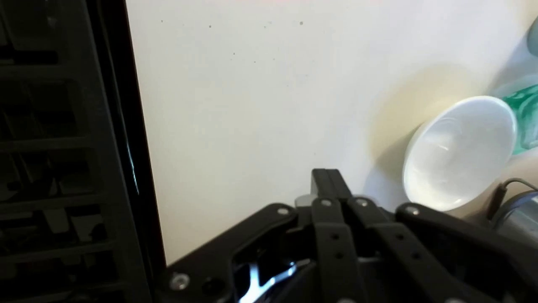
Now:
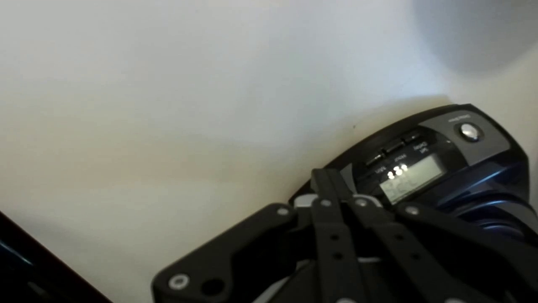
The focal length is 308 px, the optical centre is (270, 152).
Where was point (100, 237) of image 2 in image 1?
[185, 240]
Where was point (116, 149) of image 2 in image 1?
[217, 206]
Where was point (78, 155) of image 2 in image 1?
[201, 204]
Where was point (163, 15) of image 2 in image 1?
[264, 166]
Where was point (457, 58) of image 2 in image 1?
hidden
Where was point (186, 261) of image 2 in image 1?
on the gripper
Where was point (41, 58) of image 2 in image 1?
[214, 167]
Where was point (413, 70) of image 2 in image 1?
hidden
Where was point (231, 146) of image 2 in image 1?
hidden
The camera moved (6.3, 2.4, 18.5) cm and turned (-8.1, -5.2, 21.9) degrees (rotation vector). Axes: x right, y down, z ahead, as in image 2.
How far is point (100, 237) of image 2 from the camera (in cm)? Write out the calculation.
In image 1: (185, 240)
Lens distortion: small
With the camera's turn undone = (185, 240) rotated by (8.1, 5.2, -21.9) degrees = (245, 213)
Parallax in x = 245 − 100 = 145 px
Pixels from centre = 245 − 270 = -25 px
Depth = (focal length × move right − pixels from centre × move ahead) ÷ parallax = (308 × 6.3 − (-25) × 18.5) ÷ 145 = (1940.4 − (-462.5)) ÷ 145 = 2402.9 ÷ 145 = 16.6 cm
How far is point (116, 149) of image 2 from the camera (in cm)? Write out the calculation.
In image 1: (217, 206)
Lens distortion: small
With the camera's turn undone = (217, 206) rotated by (8.1, 5.2, -21.9) degrees = (261, 173)
Parallax in x = 261 − 116 = 145 px
Pixels from centre = 261 − 270 = -9 px
Depth = (focal length × move right − pixels from centre × move ahead) ÷ parallax = (308 × 6.3 − (-9) × 18.5) ÷ 145 = (1940.4 − (-166.5)) ÷ 145 = 2106.9 ÷ 145 = 14.5 cm
